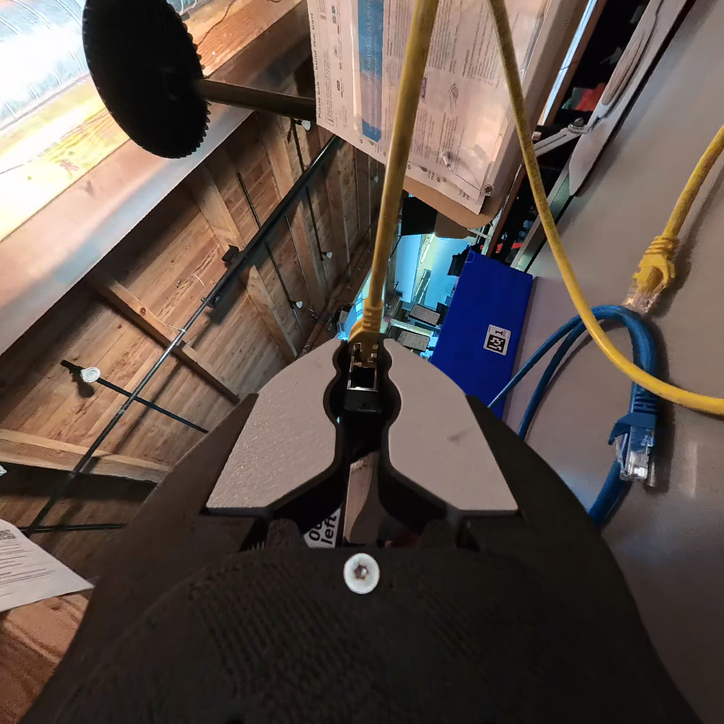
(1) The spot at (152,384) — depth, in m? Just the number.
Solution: 3.241
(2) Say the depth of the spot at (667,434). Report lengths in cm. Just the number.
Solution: 12.8
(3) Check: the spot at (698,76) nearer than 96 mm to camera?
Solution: Nope
